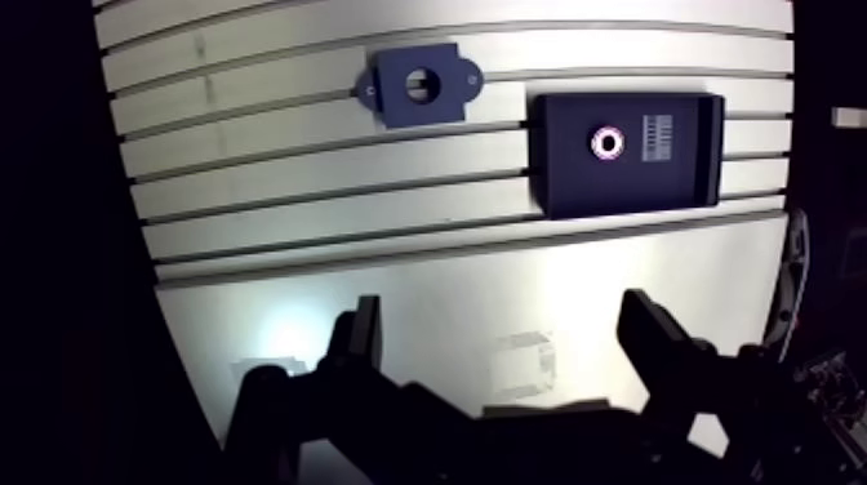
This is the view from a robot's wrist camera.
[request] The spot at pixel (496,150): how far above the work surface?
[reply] ~0.0 cm
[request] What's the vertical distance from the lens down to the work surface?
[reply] ~48.6 cm
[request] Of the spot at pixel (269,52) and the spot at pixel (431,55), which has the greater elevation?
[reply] the spot at pixel (431,55)
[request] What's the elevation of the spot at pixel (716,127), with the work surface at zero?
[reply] ~2.5 cm
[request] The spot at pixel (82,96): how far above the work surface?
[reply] ~2.9 cm
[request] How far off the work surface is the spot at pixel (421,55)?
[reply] ~2.7 cm
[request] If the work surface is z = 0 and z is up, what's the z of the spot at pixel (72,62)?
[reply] ~3.4 cm
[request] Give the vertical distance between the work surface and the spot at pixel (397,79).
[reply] ~2.7 cm
